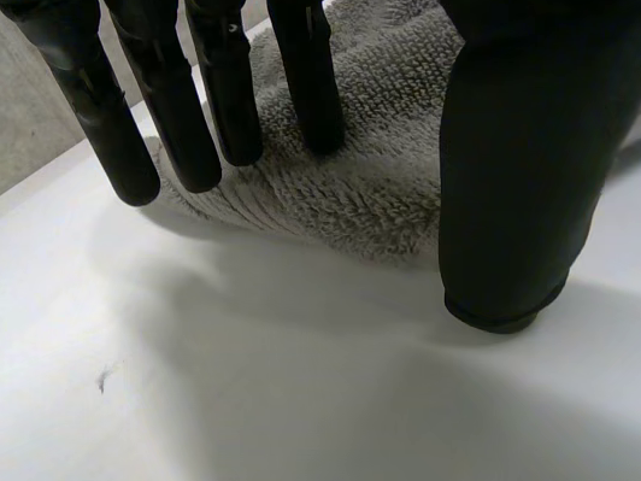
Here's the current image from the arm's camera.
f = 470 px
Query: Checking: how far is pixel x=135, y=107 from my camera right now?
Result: Pixel x=135, y=107 sits about 60 centimeters away.
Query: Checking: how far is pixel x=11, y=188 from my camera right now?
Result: Pixel x=11, y=188 sits about 55 centimeters away.
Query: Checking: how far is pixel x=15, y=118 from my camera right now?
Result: Pixel x=15, y=118 sits about 54 centimeters away.
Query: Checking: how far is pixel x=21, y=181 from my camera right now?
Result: Pixel x=21, y=181 sits about 56 centimeters away.
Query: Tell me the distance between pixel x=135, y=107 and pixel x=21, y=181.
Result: It comes to 17 centimeters.
